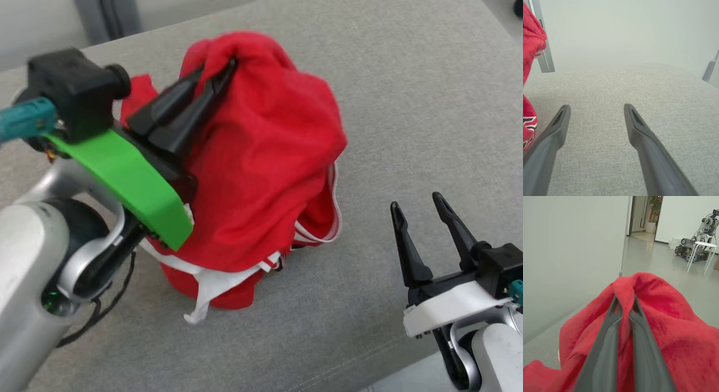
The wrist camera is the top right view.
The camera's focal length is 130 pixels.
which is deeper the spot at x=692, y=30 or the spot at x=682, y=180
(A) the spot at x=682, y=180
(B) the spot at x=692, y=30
(B)
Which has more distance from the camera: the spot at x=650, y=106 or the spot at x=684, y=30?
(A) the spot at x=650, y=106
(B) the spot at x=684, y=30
(B)
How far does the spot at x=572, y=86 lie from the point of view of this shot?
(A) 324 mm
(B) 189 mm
(A)
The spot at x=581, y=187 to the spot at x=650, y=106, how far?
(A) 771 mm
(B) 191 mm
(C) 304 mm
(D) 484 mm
(B)
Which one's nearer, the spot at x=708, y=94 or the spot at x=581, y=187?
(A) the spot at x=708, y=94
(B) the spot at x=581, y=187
(B)
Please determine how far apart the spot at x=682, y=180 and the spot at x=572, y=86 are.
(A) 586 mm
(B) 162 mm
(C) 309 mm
(C)
